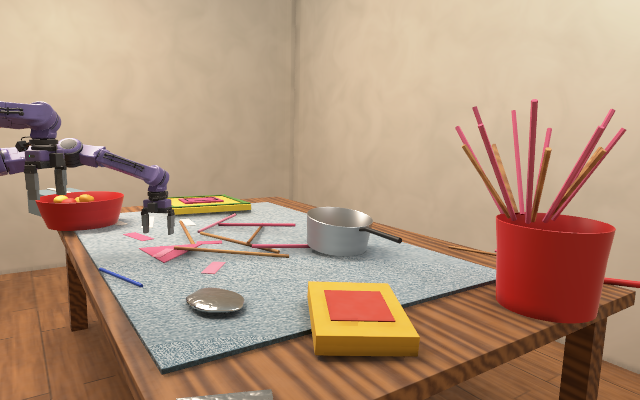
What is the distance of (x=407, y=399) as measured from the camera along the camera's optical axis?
926 millimetres

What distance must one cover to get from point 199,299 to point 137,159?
3334 mm

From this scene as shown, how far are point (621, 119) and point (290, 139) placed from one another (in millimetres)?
3359

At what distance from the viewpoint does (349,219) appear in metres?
2.028

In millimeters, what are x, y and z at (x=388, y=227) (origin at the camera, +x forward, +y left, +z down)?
(2480, -378, 152)

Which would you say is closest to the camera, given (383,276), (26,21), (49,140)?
(49,140)

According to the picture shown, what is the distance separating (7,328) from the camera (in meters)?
2.744

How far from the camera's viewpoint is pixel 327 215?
2026 mm

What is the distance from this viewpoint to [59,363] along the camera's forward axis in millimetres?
2353

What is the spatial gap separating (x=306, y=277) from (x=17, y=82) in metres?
3.386

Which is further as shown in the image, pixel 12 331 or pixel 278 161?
pixel 278 161

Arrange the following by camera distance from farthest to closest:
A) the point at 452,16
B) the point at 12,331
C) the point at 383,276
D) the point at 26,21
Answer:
the point at 26,21 → the point at 452,16 → the point at 12,331 → the point at 383,276

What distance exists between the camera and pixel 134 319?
1171mm

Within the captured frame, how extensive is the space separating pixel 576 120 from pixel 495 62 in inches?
26.69

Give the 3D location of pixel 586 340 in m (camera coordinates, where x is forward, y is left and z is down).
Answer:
(1.537, -0.912, 0.481)

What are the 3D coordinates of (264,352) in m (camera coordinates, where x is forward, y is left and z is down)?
(1.044, 0.129, 0.354)

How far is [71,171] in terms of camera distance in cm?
391.7

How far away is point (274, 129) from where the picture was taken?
4.980m

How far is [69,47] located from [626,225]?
166.84 inches

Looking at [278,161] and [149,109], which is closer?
[149,109]

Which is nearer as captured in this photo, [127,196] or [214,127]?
[127,196]

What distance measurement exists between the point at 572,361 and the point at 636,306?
1.118 m

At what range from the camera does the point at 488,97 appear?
302.6 centimetres
